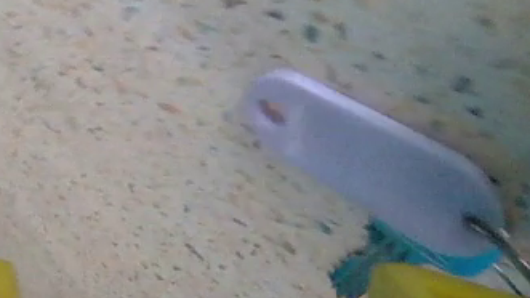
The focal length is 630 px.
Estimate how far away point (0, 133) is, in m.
0.238
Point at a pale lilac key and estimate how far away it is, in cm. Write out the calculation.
Location: (370, 164)
Endpoints: (247, 89), (468, 216)
Size in pixels = sqrt((468 - 247)^2 + (216 - 89)^2) = 255 px
Real size: about 4.4 cm
Distance = focal length * real size / size in pixels = 630 * 4.4 / 255 = 10.9 cm
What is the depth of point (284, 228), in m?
0.143
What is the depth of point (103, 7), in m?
0.138
